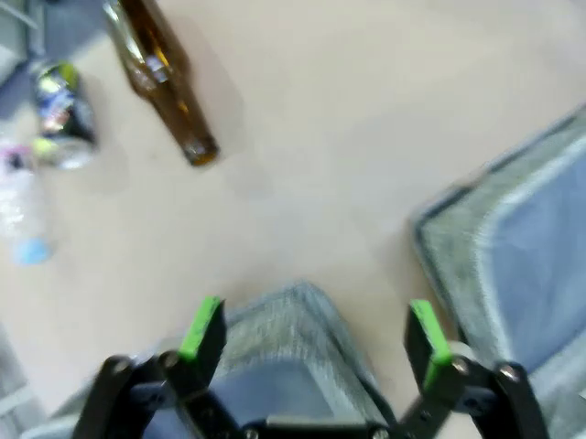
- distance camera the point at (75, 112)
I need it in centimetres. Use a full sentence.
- The range from the camera to the point at (75, 112) is 25.1 cm.
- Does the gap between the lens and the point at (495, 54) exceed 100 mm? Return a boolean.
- True
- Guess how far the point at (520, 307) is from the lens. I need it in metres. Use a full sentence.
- Relative to the camera, the point at (520, 307) sits at a depth of 0.224 m.
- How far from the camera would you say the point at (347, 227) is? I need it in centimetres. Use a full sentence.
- The point at (347, 227) sits 25.1 cm from the camera.
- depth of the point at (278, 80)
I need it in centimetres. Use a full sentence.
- Seen from the camera, the point at (278, 80) lies at a depth of 25.8 cm.
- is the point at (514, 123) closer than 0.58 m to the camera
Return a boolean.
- True
